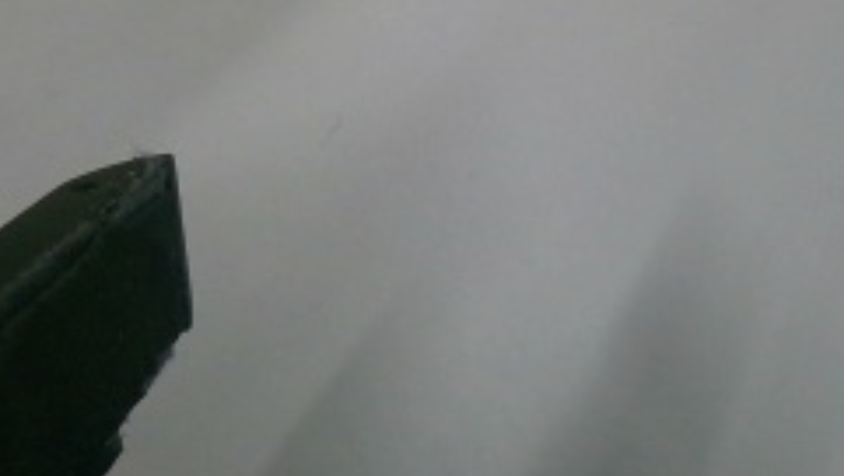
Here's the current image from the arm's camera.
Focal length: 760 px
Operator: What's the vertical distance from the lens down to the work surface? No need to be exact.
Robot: 132 millimetres
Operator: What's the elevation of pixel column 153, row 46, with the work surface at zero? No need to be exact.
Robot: 0 millimetres
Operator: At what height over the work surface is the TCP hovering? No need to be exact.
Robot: 39 millimetres
